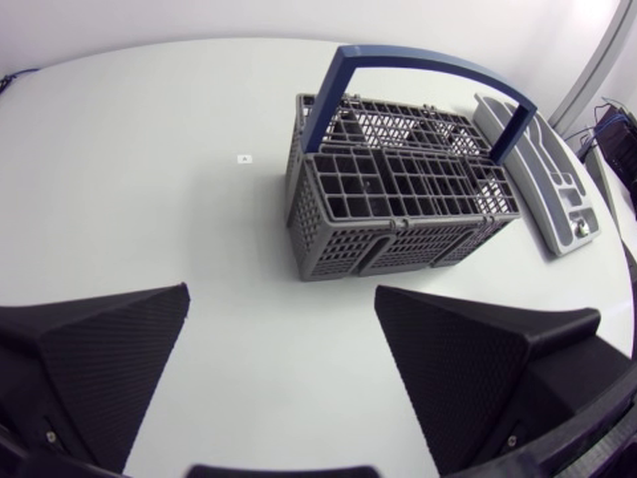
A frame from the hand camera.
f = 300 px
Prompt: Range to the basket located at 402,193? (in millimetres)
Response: Its depth is about 245 millimetres.

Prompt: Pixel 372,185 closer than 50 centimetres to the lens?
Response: yes

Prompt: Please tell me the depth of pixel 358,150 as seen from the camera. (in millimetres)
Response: 241 millimetres from the camera.

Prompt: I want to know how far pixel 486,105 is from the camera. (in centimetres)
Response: Estimated at 49.3 centimetres.

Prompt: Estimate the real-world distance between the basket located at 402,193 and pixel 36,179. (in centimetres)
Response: Around 46.2 centimetres.

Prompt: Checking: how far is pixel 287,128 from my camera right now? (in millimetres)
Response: 408 millimetres or so.

